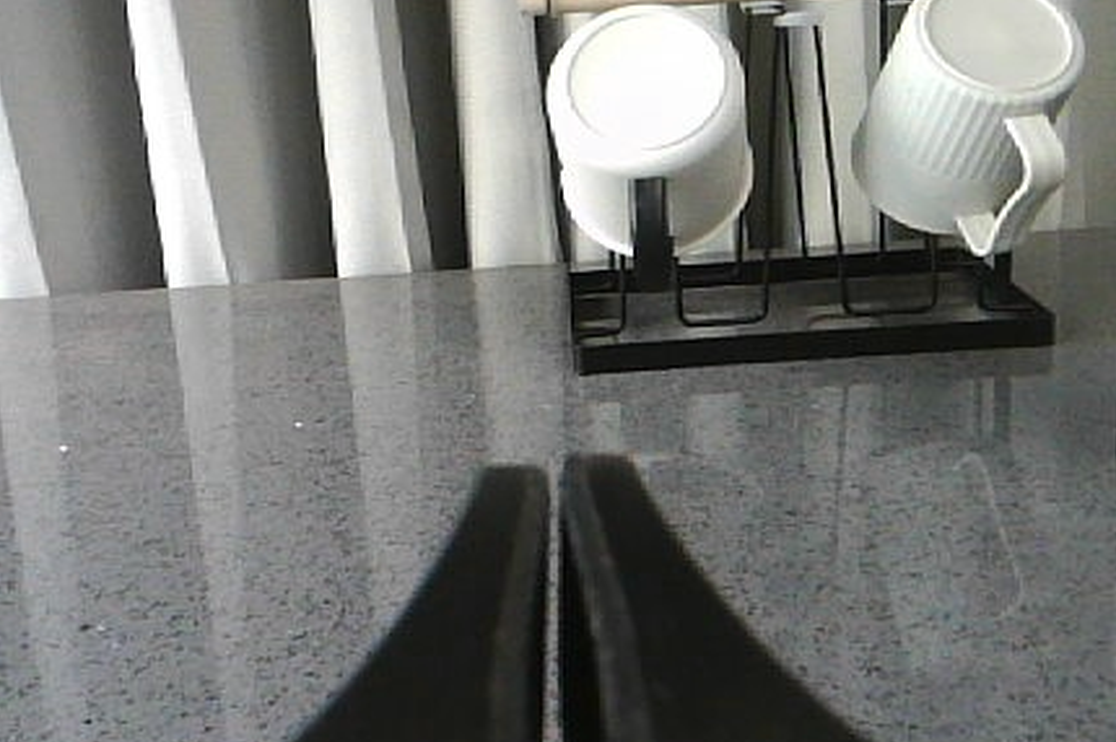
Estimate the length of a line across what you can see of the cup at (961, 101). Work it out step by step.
Physical span ≈ 8.2 cm
Opposite edges: (884, 69), (1059, 142)
Span in the image = √((1059 − 884)² + (142 − 69)²) = 190 px
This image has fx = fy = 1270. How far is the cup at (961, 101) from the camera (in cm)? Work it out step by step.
Depth = focal length × physical span ÷ span in the image = 1270 × 8.2 ÷ 190 = 54.8 cm
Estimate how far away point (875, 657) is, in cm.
36.9
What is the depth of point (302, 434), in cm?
55.5
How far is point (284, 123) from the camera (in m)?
0.798
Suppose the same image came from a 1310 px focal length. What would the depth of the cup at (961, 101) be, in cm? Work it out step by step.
Depth = focal length × physical span ÷ span in the image = 1310 × 8.2 ÷ 190 = 56.5 cm
